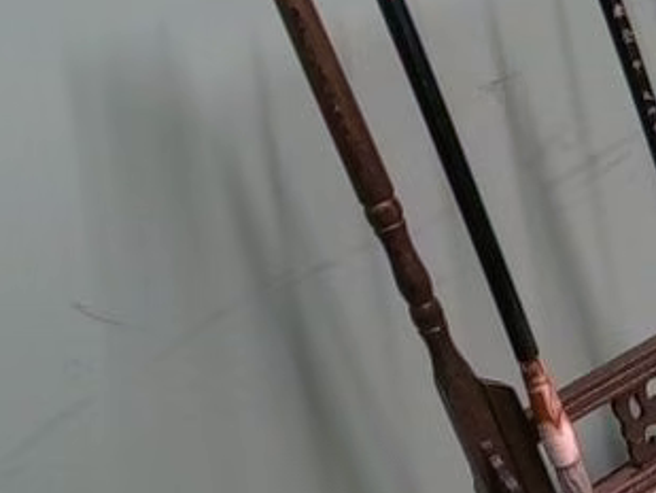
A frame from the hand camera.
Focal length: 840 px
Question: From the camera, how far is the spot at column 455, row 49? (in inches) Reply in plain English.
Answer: Roughly 14.9 in.

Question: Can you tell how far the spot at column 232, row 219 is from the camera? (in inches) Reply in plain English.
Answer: 14.6 in, roughly.

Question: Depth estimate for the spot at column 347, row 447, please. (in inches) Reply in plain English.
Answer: Depth: 15.7 in.

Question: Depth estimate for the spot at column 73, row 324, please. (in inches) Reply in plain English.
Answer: 14.3 in or so.

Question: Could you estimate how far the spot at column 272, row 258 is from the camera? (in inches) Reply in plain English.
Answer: It's roughly 14.9 in from the lens.

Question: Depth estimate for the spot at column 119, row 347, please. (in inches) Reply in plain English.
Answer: It's roughly 14.6 in from the lens.

